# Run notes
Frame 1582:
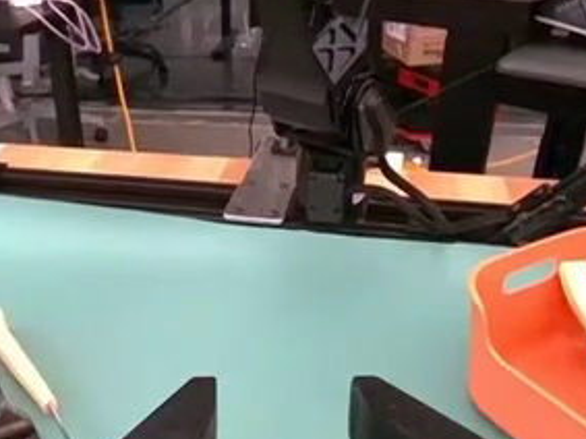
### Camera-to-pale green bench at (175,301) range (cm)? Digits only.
47.5

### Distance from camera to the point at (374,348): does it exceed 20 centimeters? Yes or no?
yes

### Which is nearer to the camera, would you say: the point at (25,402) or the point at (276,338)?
point at (25,402)

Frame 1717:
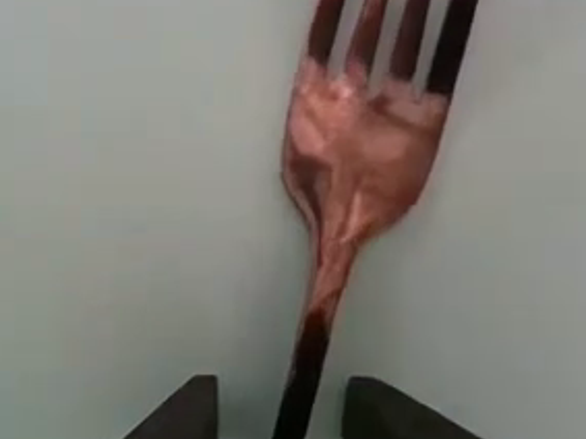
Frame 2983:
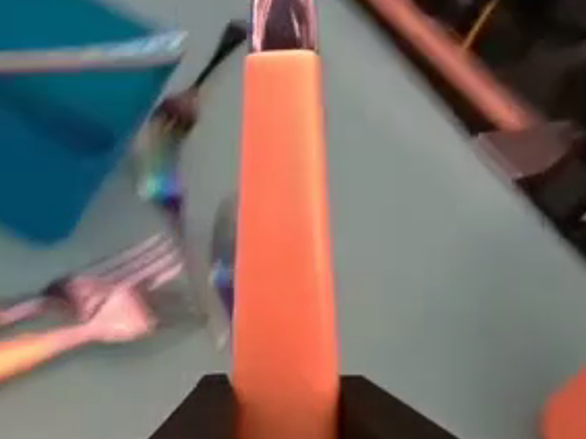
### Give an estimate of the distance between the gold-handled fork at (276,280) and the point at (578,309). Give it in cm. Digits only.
46.7

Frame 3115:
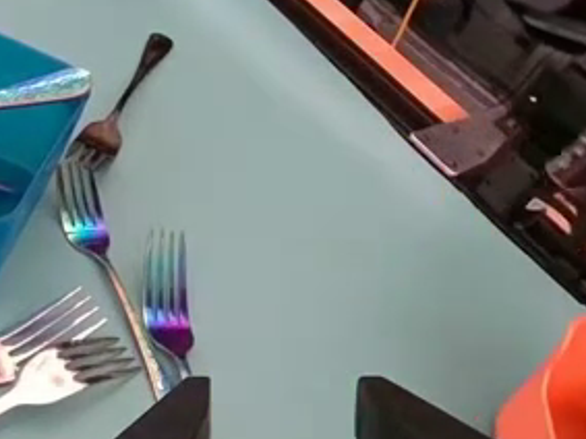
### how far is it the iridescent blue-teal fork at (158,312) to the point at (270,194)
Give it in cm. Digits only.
14.8

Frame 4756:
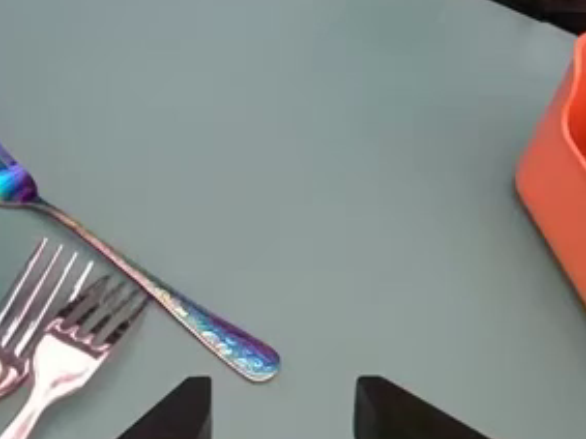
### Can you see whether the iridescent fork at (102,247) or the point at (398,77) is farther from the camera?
point at (398,77)

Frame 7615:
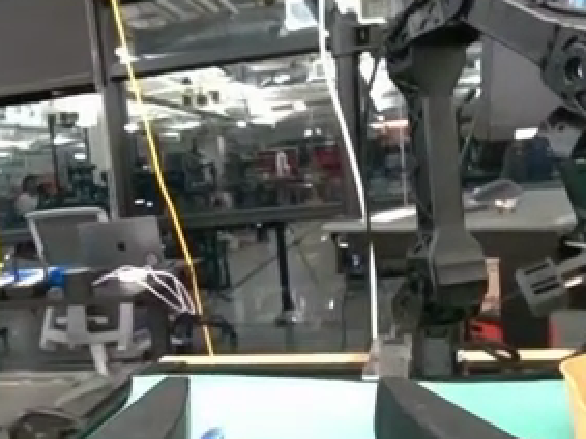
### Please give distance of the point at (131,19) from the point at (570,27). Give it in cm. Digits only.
341.8

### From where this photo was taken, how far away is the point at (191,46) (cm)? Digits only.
368.2

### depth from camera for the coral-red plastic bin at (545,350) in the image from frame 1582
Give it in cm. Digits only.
42.8

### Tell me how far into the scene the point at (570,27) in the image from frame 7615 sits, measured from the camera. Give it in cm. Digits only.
55.2

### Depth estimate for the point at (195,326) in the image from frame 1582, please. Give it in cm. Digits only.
45.2

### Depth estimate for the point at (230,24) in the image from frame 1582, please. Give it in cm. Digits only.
412.1

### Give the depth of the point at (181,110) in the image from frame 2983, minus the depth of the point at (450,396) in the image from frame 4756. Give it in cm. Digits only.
15.2

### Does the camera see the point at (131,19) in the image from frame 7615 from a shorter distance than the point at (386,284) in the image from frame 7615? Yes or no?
no

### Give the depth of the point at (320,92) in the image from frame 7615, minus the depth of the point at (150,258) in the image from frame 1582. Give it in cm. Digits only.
320.4

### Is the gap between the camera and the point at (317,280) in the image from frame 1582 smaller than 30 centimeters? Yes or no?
no

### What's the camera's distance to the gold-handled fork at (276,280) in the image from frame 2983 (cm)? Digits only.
9.5

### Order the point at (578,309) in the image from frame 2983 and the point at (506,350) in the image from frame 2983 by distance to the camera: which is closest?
point at (506,350) in the image from frame 2983

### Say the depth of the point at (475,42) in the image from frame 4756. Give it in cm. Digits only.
46.3

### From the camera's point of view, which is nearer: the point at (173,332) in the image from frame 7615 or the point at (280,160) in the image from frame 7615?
point at (173,332) in the image from frame 7615

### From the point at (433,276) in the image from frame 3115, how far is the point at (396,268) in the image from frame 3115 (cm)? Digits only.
3.2

